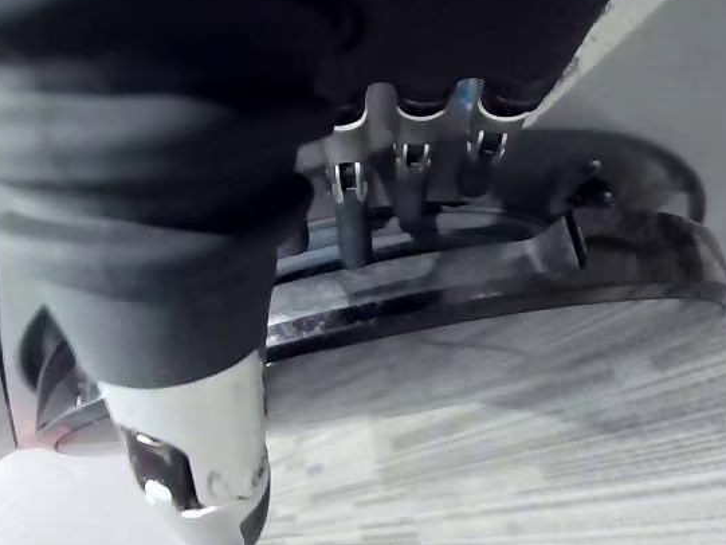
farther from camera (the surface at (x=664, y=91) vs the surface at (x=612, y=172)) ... surface at (x=612, y=172)
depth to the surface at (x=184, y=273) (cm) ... 5.1
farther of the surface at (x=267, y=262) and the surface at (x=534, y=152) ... surface at (x=534, y=152)
